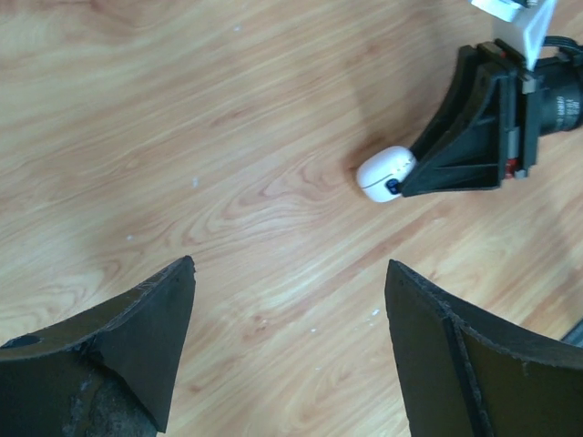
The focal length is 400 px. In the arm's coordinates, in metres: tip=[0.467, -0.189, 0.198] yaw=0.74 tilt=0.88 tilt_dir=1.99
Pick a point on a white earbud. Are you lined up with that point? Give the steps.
White earbud: at (383, 172)
Spot straight below the gripper: (207, 227)
Gap right in the image ~ 0.146 m
Gap up in the image ~ 0.048 m
Image right, in the arm's axes = (cos(yaw), sin(yaw)) = (cos(0.74), sin(0.74)) = (0.738, 0.674)
Image up, in the arm's axes = (-sin(yaw), cos(yaw)) = (-0.674, 0.738)
Move = gap right * image right + gap up * image up = 0.146 * (0.738, 0.674) + 0.048 * (-0.674, 0.738) = (0.075, 0.134) m
New position = tip + move = (0.467, -0.189) + (0.075, 0.134) = (0.542, -0.055) m
Distance to move = sqrt(0.075**2 + 0.134**2) = 0.154 m
Lined up (within 0.02 m)? 0.154 >= 0.02, so no
